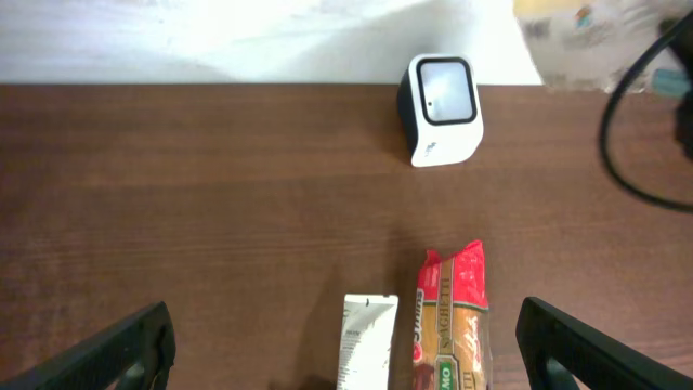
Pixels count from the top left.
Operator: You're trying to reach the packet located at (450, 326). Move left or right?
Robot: Right
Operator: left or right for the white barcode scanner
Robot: Right
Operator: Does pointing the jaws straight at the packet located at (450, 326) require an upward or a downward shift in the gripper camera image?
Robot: Down
